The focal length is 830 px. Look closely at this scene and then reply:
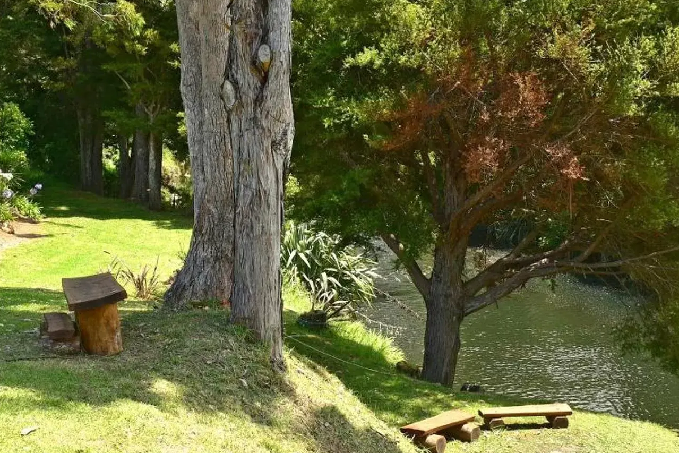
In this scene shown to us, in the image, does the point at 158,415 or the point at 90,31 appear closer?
the point at 158,415

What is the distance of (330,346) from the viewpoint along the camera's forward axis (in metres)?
11.5

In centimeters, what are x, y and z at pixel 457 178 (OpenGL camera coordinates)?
(156, 65, -1106)

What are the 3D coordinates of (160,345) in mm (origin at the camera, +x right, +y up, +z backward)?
(-1432, -943, -6601)

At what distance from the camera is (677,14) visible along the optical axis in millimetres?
9900

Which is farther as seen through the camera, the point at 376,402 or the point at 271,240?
the point at 376,402

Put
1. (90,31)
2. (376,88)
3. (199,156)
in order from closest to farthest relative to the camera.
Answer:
(199,156) → (376,88) → (90,31)

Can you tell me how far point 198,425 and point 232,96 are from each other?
2817 mm

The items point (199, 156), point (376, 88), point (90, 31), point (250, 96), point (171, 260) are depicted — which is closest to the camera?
point (250, 96)

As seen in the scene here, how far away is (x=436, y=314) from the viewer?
1147 centimetres

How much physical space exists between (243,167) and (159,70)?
1632cm

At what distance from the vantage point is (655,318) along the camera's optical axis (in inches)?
442

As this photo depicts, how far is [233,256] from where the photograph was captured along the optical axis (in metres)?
7.35

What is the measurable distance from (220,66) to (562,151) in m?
3.90

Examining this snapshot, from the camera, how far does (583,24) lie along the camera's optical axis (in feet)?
30.9

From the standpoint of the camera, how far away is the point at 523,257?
1185 cm

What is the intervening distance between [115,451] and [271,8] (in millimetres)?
3805

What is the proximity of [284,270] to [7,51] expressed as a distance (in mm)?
14050

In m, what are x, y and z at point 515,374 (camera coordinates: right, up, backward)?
(3.16, -2.65, -15.29)

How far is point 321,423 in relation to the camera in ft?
20.8

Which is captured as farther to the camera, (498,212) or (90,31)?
(90,31)

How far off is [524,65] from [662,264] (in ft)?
10.7

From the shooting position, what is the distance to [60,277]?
42.9 ft
